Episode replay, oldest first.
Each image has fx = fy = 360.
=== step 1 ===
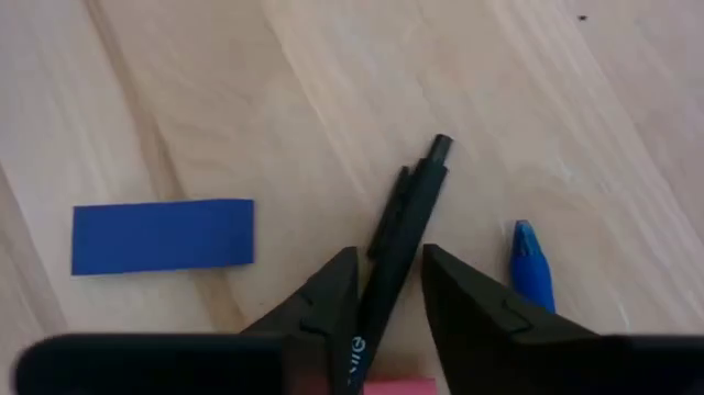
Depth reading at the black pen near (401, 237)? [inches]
3.8
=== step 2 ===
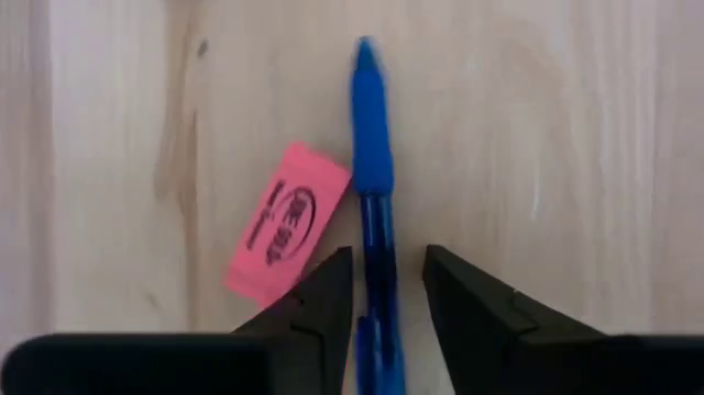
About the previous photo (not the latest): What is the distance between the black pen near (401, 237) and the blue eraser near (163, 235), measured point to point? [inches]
2.5
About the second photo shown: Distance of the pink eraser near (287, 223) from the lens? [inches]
3.5
